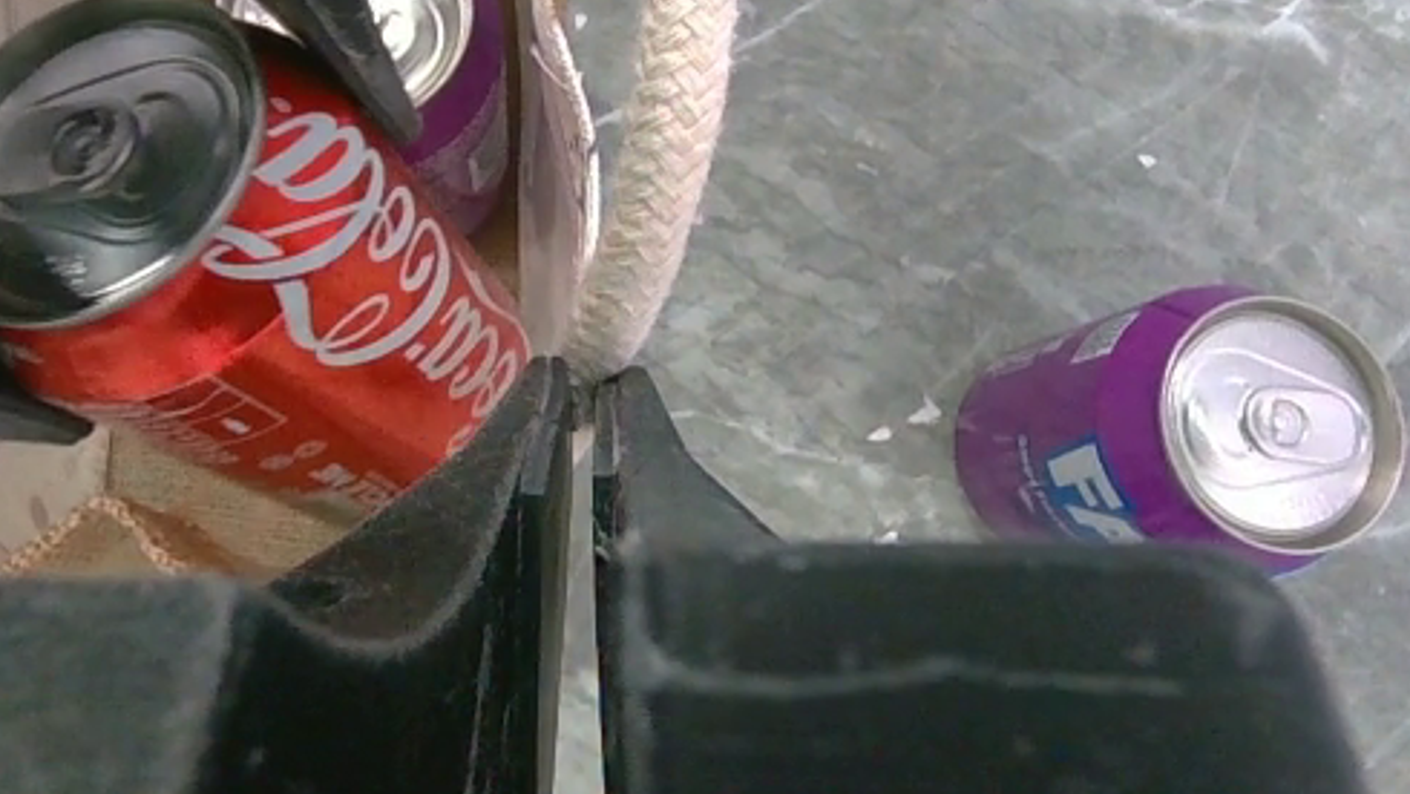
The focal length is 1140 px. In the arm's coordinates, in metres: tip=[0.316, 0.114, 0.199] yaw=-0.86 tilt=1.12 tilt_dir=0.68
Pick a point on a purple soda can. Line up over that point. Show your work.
Purple soda can: at (1224, 415)
Where the gripper would land: (611, 375)
Gap right in the image ≈ 0.132 m
Gap up in the image ≈ 0.004 m
Image right, in the arm's axes = (cos(yaw), sin(yaw)) = (cos(-0.86), sin(-0.86)) = (0.652, -0.758)
Image up, in the arm's axes = (-sin(yaw), cos(yaw)) = (0.758, 0.652)
Move = gap right · image right + gap up · image up = 0.132 · (0.652, -0.758) + 0.004 · (0.758, 0.652) = (0.089, -0.097) m
New position = tip + move = (0.316, 0.114) + (0.089, -0.097) = (0.405, 0.017) m
Distance to move = √(0.089² + (-0.097)²) = 0.132 m
Already lined up (within 0.02 m)? 0.132 ≥ 0.02, so no
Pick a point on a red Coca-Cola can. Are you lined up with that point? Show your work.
Red Coca-Cola can: at (194, 248)
Where the gripper would land: (611, 375)
Gap right in the image ≈ -0.056 m
Gap up in the image ≈ 0.016 m
Image right, in the arm's axes = (cos(yaw), sin(yaw)) = (cos(-0.86), sin(-0.86)) = (0.652, -0.758)
Image up, in the arm's axes = (-sin(yaw), cos(yaw)) = (0.758, 0.652)
Move = gap right · image right + gap up · image up = -0.056 · (0.652, -0.758) + 0.016 · (0.758, 0.652) = (-0.024, 0.053) m
New position = tip + move = (0.316, 0.114) + (-0.024, 0.053) = (0.292, 0.167) m
Distance to move = √((-0.024)² + 0.053²) = 0.058 m
Lined up (within 0.02 m)? 0.058 ≥ 0.02, so no
